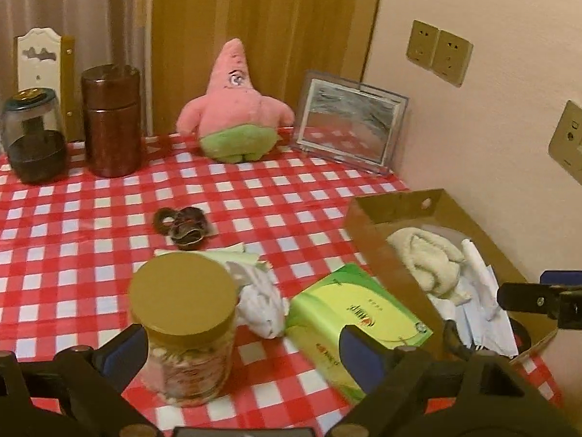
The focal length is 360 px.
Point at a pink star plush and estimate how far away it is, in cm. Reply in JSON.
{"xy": [234, 105], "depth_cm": 62.0}
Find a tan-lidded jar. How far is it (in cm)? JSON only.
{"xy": [184, 318], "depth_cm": 27.6}
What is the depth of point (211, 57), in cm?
67.4
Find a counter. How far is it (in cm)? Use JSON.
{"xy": [59, 245], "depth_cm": 49.3}
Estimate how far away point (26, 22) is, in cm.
106.2
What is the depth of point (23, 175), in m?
0.571
